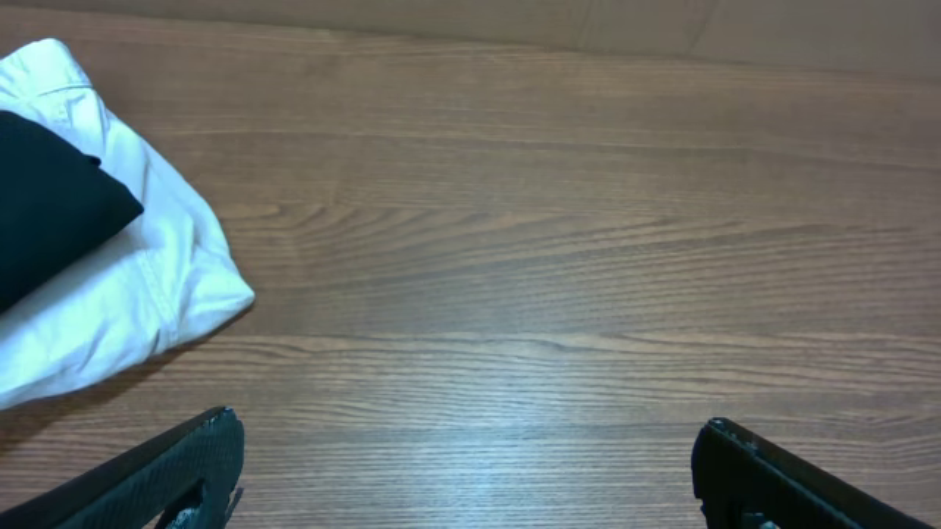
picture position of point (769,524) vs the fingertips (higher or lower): lower
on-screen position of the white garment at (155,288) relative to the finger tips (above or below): above
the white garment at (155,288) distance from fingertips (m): 0.30
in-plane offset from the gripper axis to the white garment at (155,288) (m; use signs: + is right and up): -0.21, -0.08
